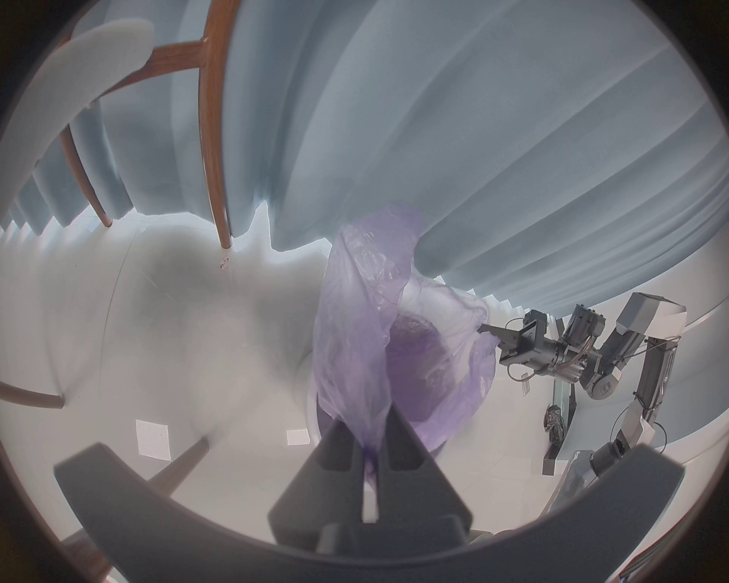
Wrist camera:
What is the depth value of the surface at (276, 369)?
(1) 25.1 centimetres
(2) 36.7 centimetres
2
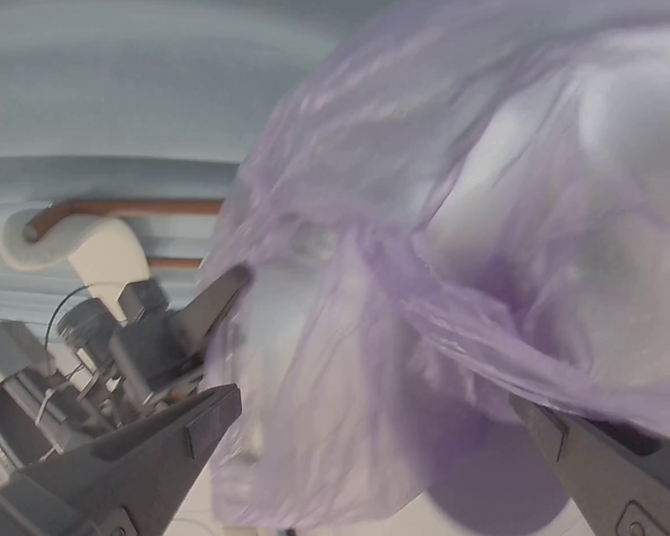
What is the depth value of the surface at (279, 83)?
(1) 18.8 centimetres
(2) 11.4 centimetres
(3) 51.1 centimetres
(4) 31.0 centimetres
4
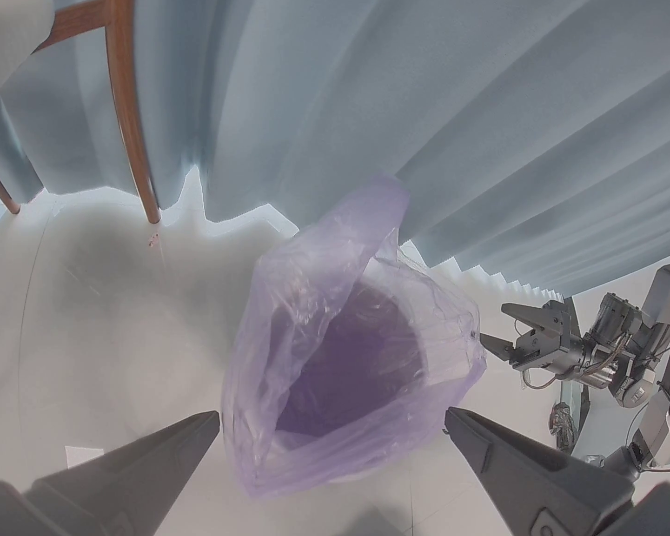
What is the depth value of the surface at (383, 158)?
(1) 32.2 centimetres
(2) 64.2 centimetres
1
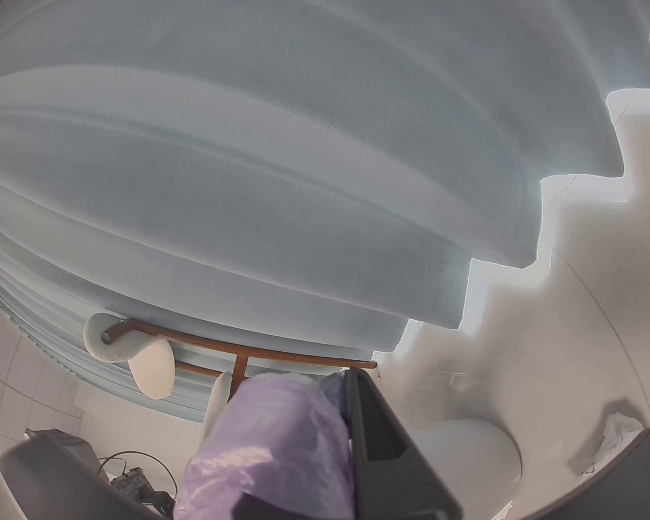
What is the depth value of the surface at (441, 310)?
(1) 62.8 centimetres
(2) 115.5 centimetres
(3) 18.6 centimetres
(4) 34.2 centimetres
4
